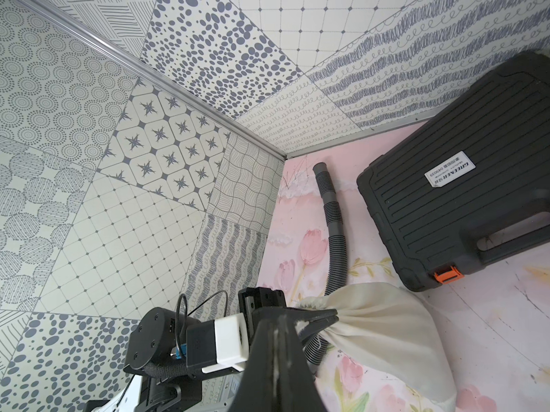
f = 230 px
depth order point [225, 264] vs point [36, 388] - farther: point [225, 264]
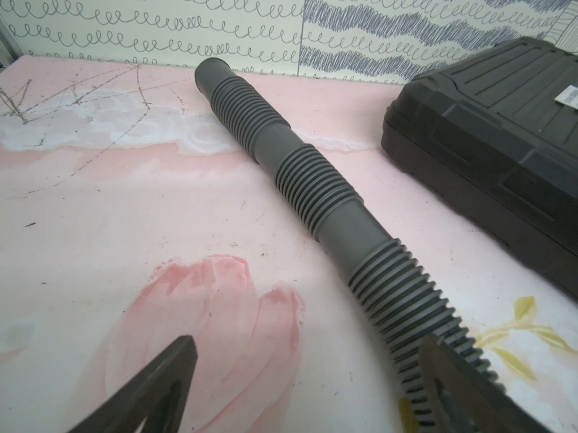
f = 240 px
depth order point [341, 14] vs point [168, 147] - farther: point [341, 14]
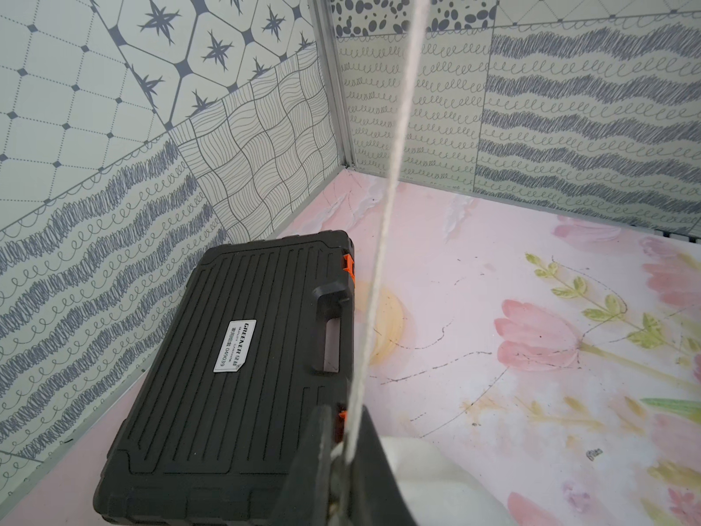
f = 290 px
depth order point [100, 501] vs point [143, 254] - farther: point [143, 254]
